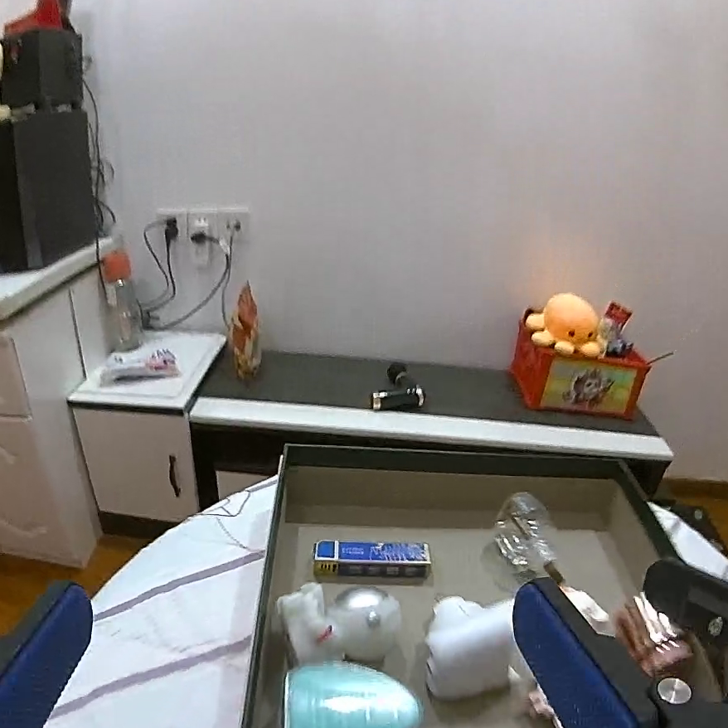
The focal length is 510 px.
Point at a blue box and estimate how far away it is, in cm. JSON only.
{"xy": [373, 559], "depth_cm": 33.0}
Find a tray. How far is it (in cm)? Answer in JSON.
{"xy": [265, 594], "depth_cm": 26.5}
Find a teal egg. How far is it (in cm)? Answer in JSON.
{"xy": [352, 711], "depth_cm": 22.1}
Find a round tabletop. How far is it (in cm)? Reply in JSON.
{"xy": [162, 686], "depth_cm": 26.2}
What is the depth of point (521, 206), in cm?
110.8
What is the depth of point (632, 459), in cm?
101.6
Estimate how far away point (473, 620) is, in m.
0.246
